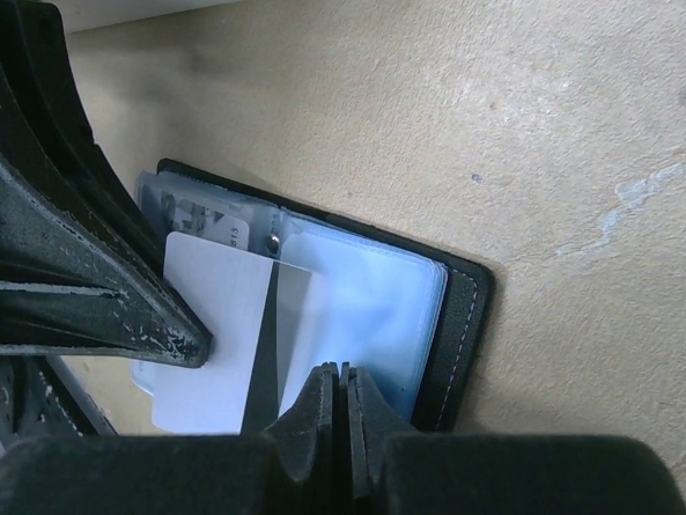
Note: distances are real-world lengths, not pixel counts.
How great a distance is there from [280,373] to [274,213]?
55 mm

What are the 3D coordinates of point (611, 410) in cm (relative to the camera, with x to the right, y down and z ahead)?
(6.2, 3.5, 11.3)

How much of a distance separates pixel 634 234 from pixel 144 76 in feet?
0.676

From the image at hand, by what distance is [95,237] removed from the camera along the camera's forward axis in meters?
0.150

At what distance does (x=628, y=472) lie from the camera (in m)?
0.031

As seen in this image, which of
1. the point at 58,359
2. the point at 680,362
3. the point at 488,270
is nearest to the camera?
the point at 680,362

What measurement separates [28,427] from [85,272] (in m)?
0.313

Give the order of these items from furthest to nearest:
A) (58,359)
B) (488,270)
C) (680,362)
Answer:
(58,359) > (488,270) > (680,362)

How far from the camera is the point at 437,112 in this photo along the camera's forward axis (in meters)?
0.133

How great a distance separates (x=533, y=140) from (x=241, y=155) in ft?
0.358

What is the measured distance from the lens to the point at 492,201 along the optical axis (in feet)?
0.412

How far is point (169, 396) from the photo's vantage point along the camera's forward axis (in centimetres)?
19.0

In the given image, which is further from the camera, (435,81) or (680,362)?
(435,81)

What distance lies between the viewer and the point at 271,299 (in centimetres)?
16.3

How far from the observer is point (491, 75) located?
0.400ft

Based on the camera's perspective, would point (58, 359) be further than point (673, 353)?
Yes

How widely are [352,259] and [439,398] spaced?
46 millimetres

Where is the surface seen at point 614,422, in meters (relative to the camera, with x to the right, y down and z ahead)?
(0.062, 0.038, 0.113)

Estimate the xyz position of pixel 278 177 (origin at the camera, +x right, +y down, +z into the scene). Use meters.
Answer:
(-0.023, -0.028, 0.176)

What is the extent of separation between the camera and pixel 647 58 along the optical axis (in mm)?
100

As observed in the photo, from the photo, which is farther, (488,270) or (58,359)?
(58,359)

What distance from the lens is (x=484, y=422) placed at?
135 mm

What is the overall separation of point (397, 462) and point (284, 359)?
0.136m
